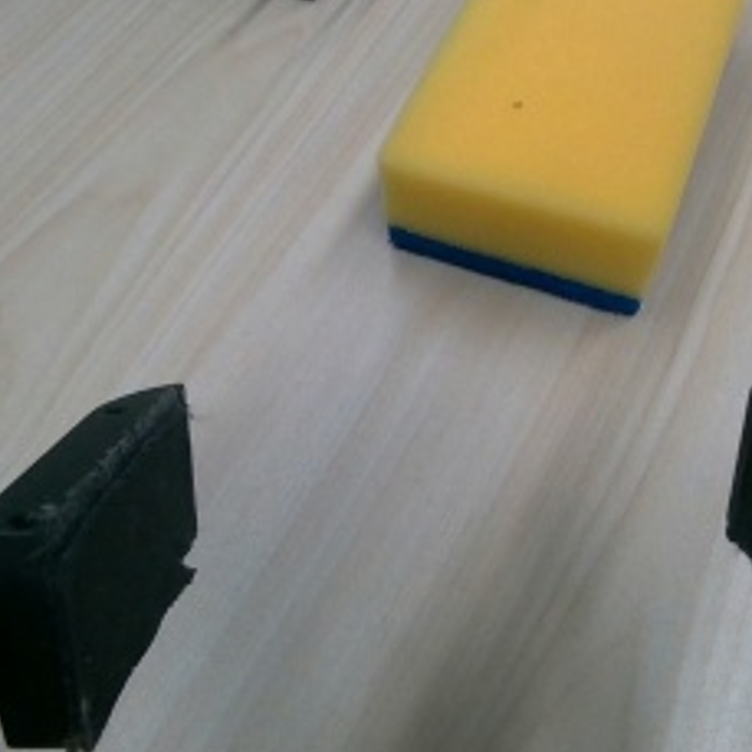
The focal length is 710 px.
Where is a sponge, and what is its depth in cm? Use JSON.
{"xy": [569, 126], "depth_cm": 16.4}
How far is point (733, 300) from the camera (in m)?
0.179
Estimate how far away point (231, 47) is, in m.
0.236
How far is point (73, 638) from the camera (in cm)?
6.6
